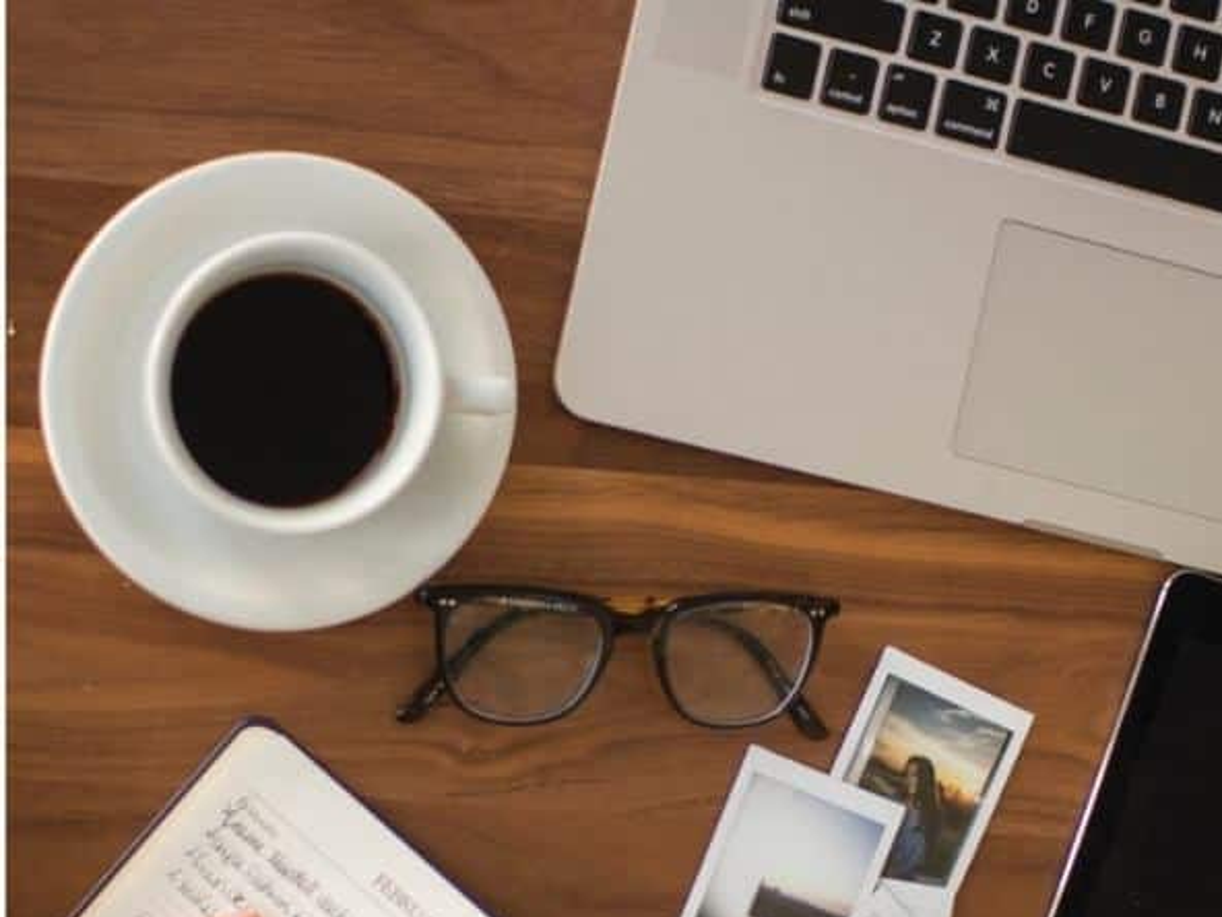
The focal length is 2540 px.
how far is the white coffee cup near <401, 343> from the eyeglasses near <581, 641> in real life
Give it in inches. Roughly 5.3 in in a straight line.
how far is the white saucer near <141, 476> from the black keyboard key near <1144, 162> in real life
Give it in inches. Roughly 13.7 in in a straight line.
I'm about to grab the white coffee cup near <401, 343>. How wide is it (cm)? Something like 10.6 cm.
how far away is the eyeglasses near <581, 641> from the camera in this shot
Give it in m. Estimated at 0.850 m.
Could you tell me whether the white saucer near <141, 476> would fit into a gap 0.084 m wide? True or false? false
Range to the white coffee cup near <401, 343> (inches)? It's about 30.0 in away.
